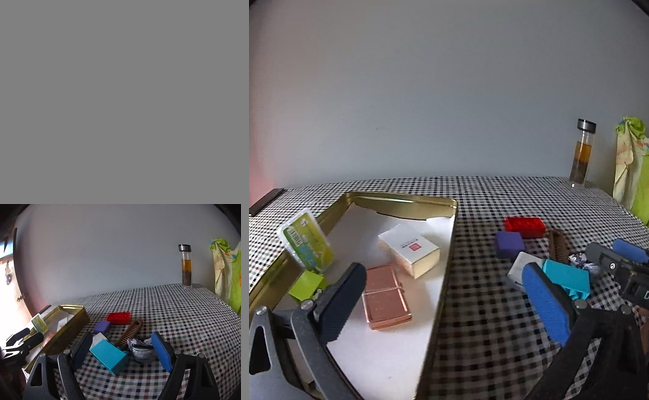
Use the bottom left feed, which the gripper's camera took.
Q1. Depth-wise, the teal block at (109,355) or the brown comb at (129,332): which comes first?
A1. The teal block, by the look of it.

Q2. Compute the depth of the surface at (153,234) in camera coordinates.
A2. Approximately 31.9 cm.

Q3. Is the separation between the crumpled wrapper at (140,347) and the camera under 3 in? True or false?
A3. false

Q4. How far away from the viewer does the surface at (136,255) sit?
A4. That's 39.3 cm.

